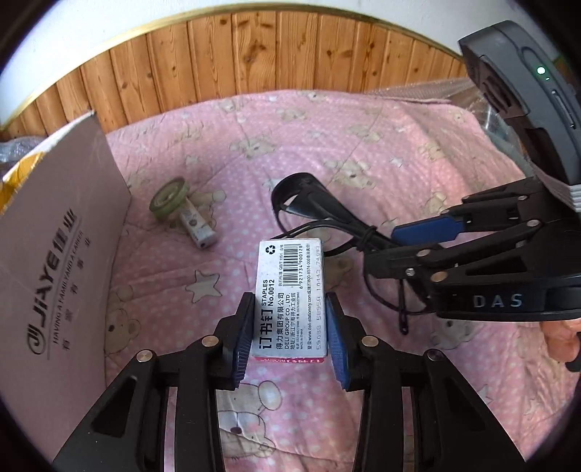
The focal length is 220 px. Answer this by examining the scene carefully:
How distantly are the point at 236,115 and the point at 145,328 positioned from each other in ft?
1.19

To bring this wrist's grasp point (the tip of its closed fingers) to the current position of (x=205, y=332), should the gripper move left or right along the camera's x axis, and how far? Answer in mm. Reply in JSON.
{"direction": "left", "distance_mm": 57}

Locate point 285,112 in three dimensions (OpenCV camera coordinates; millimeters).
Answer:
(-3, -231, 358)

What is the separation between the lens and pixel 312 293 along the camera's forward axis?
116mm

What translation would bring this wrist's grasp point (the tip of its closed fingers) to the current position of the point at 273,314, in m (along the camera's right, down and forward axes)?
(-0.007, 0.004, -0.019)

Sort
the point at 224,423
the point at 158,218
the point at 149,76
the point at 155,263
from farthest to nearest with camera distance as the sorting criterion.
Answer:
the point at 149,76 > the point at 158,218 > the point at 155,263 > the point at 224,423

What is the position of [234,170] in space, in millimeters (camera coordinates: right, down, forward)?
(-61, -81, 246)

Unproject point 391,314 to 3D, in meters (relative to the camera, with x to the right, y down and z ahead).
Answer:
(0.077, 0.055, 0.148)

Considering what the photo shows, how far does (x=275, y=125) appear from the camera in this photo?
0.32 meters

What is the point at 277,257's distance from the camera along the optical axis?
12.9 cm

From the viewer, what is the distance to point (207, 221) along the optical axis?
200 millimetres

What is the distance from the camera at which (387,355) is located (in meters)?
0.07

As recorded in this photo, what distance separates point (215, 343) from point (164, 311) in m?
0.10

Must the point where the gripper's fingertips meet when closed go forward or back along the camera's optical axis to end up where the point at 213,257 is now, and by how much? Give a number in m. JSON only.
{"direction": "forward", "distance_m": 0.046}

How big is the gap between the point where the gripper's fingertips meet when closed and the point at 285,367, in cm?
4.7

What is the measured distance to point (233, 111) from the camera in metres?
0.36

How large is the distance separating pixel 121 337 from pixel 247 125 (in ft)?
1.09

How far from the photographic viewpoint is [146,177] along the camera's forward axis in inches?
9.67

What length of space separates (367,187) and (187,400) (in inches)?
9.54

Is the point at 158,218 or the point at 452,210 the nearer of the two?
the point at 452,210

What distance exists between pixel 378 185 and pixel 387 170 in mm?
41

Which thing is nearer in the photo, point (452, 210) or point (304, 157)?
point (452, 210)

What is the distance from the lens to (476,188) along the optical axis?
0.26 m

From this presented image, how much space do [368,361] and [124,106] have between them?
1.995ft

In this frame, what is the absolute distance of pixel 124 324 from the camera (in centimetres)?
13.5

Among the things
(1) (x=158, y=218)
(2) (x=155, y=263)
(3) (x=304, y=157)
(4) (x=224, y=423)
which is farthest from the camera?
(3) (x=304, y=157)

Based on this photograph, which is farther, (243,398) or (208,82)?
(208,82)
